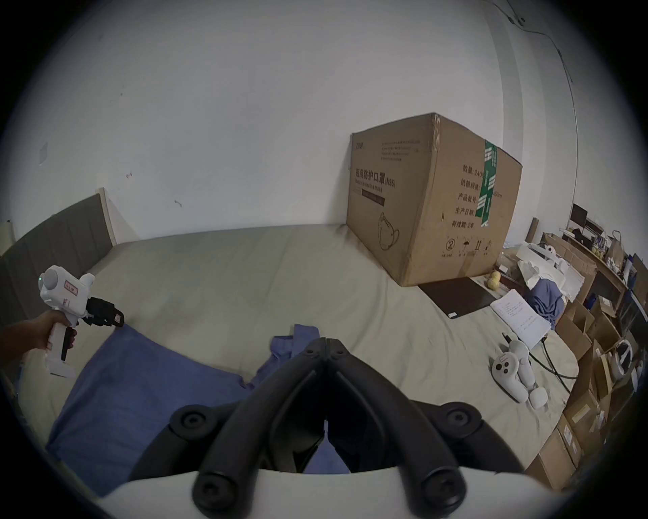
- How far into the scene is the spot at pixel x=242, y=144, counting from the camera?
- 0.761 meters
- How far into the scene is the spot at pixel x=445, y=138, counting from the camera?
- 0.348 meters
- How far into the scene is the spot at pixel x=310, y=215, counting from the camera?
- 1.017 meters
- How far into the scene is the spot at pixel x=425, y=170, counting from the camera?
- 0.403 meters
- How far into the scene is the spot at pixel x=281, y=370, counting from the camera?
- 0.075 meters
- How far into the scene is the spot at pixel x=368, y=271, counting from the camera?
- 0.616 meters
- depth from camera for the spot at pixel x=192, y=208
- 0.837 meters
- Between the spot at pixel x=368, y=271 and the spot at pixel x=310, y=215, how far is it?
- 0.533 meters
